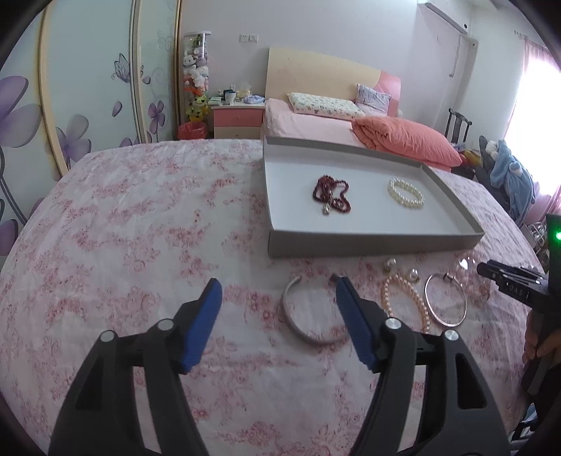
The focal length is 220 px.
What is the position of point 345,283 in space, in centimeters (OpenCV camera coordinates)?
(3.1, 2.6, 9.7)

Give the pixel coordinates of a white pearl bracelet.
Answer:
(406, 193)

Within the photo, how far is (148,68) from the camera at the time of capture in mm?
987

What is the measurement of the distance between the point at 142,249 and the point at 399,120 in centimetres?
154.0

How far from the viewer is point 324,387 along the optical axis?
11.8 cm

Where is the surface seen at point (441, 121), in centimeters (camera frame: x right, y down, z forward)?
(230.9, -152.5, 213.0)

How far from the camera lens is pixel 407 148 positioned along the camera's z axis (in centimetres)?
103.6

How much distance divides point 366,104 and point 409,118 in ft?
2.763

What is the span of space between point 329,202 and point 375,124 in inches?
48.66

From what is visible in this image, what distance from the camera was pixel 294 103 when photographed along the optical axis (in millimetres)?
1603

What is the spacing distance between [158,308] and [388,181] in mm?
369

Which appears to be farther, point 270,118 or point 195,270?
point 270,118

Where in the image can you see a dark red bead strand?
(331,196)

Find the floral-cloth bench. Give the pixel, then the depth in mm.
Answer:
(140, 246), 184 mm

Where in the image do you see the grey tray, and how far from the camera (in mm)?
(372, 246), 195 mm

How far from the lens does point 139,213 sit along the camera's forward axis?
21.6cm

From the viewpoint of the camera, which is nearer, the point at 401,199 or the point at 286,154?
the point at 401,199

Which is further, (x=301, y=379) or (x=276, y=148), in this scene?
(x=276, y=148)

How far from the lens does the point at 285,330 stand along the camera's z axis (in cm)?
14.9

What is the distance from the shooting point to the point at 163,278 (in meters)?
0.164

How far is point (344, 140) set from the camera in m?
1.290
